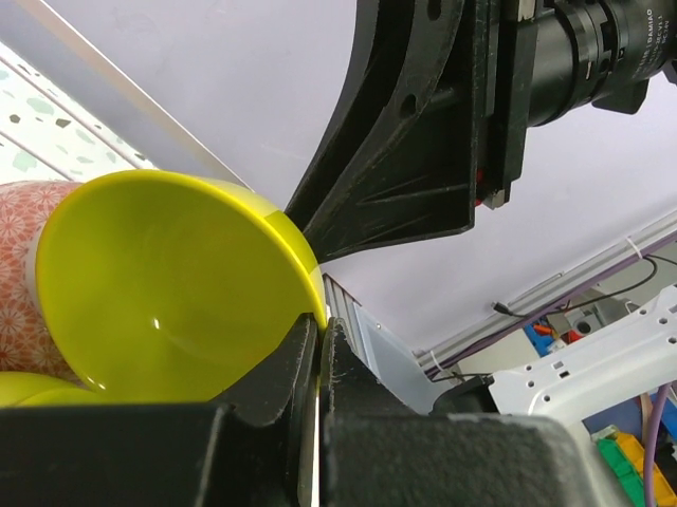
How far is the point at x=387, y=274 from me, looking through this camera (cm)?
About 65.9 cm from the camera.

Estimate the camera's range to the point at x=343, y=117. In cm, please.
About 18.7 cm.

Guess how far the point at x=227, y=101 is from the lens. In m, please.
Maybe 0.450 m.

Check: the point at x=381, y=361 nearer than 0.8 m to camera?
Yes

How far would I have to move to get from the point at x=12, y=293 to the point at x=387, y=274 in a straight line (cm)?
Approximately 53.2 cm.

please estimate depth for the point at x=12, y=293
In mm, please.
The point at x=12, y=293 sits about 169 mm away.

